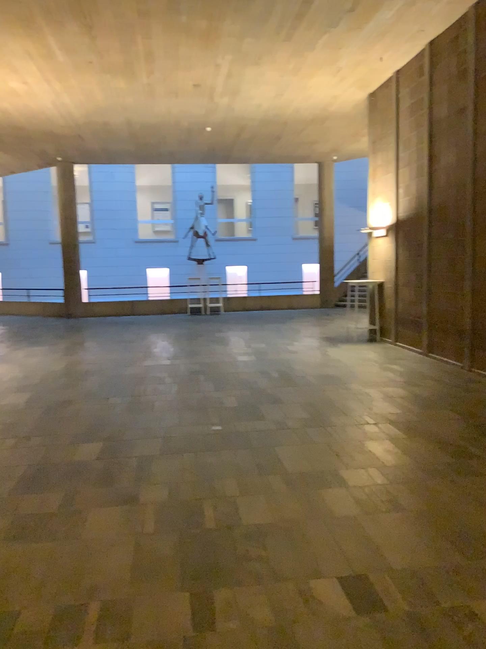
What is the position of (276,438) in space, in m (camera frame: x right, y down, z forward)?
(0.30, 1.06, 4.70)

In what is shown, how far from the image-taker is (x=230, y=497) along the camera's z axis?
3.57 m

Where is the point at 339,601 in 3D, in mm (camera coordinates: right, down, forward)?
(446, 1299, 2465)

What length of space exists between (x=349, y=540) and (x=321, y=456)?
1293mm

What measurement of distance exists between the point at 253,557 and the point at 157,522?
0.70m

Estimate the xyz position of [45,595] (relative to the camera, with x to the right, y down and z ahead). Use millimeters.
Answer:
(-931, 1318, 2547)

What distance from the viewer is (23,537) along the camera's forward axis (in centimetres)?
309

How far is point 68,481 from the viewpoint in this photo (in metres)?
3.86

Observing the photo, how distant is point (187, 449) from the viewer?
4.48 meters

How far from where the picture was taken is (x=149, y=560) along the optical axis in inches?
111

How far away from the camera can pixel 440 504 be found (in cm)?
339

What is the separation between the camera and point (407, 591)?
252 centimetres

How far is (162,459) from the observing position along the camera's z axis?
14.0 ft

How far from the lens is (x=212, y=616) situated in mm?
2377

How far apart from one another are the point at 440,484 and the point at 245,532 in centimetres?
149
